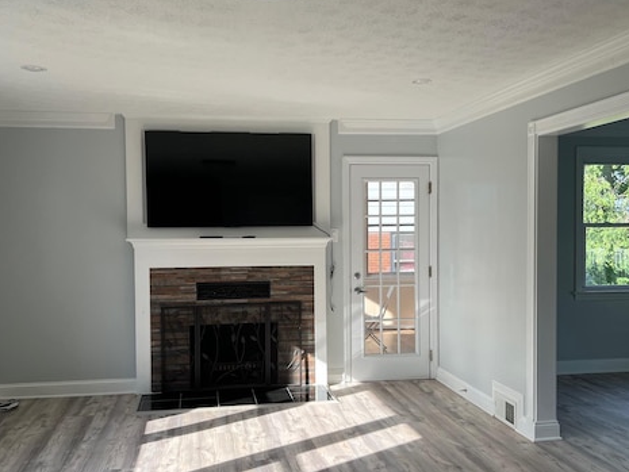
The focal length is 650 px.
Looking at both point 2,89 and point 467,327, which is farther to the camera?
point 467,327

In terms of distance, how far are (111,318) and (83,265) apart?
0.52m

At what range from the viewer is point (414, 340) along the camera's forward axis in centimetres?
617

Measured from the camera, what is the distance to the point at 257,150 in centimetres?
582

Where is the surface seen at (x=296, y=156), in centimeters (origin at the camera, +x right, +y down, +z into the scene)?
(-16, -72, 589)

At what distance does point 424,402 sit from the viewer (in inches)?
211

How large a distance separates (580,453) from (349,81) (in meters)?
2.90

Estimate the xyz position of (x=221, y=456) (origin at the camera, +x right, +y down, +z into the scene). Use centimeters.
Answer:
(-60, 142, 409)

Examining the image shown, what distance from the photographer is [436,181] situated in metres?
6.15

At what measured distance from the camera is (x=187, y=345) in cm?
570

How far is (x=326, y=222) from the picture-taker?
19.7ft

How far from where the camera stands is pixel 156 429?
15.3 ft

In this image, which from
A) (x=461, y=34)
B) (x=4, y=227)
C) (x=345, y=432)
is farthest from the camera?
(x=4, y=227)

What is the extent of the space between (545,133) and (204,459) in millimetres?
3068

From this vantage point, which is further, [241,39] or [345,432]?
[345,432]

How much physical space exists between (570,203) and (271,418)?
12.0 ft

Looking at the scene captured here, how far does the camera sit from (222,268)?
5.70 meters

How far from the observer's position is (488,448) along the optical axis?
167 inches

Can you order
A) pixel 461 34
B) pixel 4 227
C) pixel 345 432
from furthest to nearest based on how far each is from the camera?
pixel 4 227
pixel 345 432
pixel 461 34

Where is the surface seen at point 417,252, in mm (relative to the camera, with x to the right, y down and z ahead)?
(977, 156, 6133)

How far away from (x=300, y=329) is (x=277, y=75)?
248cm

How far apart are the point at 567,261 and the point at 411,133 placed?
205 cm
